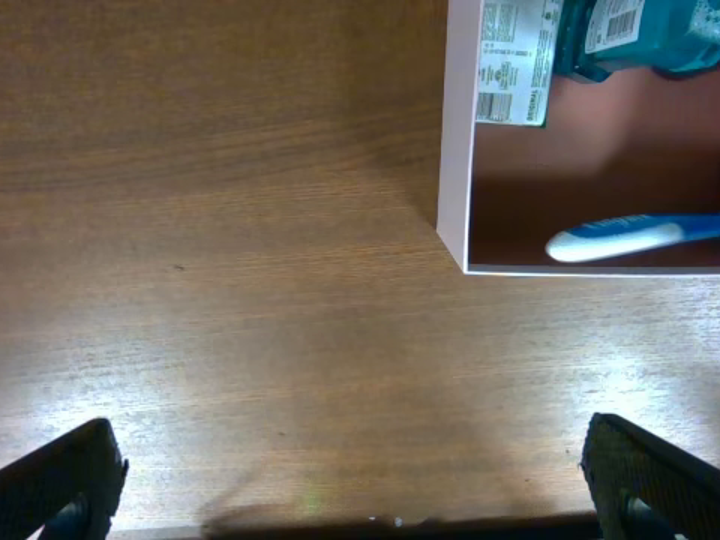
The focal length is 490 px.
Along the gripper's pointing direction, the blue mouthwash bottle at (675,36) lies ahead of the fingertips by 5.5 in.
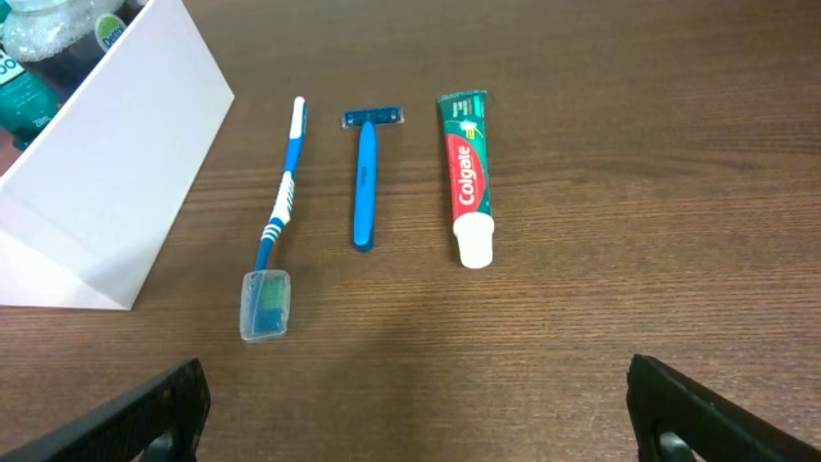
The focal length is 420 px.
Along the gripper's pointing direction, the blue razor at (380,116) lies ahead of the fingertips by 9.1 in.
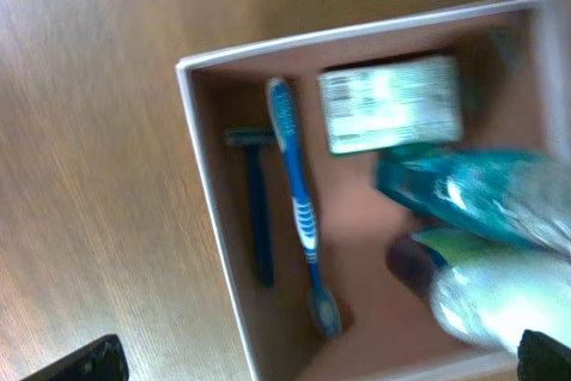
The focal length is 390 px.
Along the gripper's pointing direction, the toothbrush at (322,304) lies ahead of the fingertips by 6.6 in.
